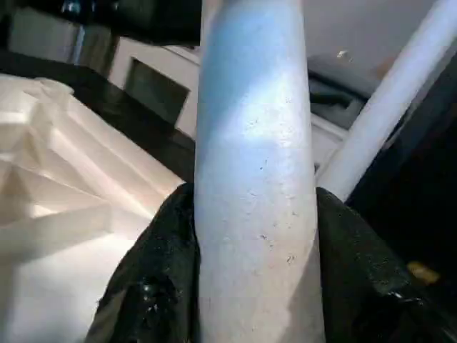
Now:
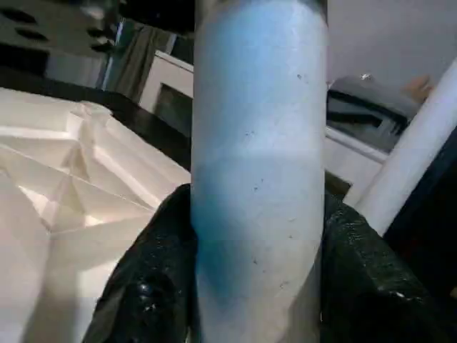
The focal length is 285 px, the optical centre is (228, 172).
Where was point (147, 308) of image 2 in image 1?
on the gripper
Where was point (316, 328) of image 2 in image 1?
on the gripper
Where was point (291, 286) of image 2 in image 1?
moved
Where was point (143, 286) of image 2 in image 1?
on the gripper
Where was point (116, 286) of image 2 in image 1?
on the gripper
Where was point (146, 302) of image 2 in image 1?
on the gripper
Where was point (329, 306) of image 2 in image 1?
on the gripper
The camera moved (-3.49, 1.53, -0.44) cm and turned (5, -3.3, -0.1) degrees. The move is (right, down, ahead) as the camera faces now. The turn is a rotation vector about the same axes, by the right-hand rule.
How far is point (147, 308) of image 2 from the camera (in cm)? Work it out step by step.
Match in image 1: it moves with the camera, so can't triangulate
Estimated depth ≈ 6.0 cm
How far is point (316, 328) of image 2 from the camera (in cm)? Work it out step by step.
Match in image 1: it moves with the camera, so can't triangulate
Estimated depth ≈ 8.1 cm
